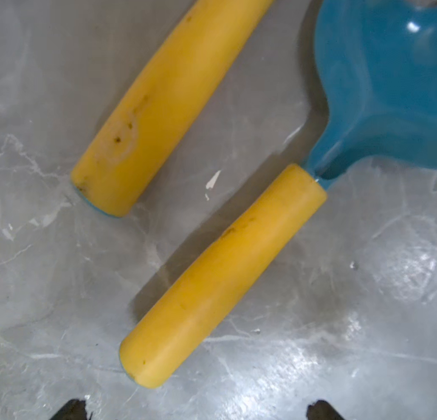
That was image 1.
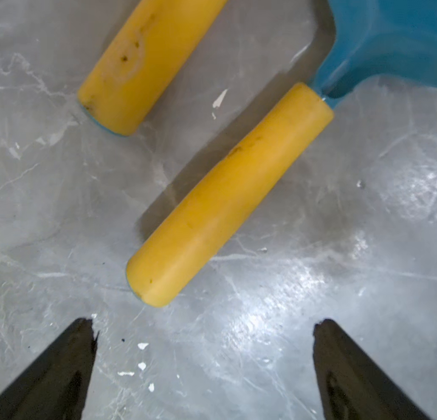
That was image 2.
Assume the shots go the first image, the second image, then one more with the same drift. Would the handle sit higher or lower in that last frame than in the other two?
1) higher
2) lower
1
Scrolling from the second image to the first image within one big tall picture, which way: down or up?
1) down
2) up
2
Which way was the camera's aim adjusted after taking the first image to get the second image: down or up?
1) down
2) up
1
